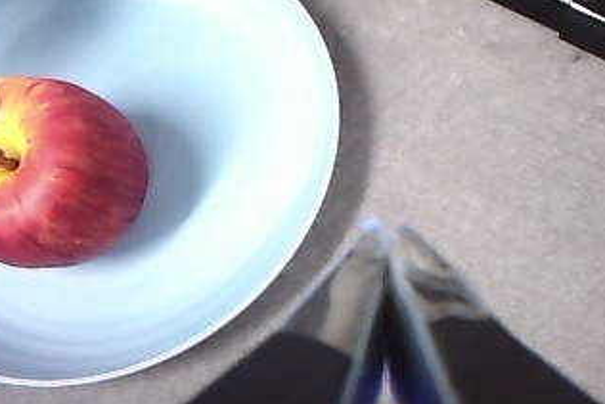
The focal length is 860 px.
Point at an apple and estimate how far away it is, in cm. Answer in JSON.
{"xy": [39, 165], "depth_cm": 29.4}
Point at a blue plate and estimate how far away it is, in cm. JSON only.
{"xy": [167, 25], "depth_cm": 39.7}
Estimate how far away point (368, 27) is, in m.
0.395
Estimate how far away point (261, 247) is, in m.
0.343
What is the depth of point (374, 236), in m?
0.131
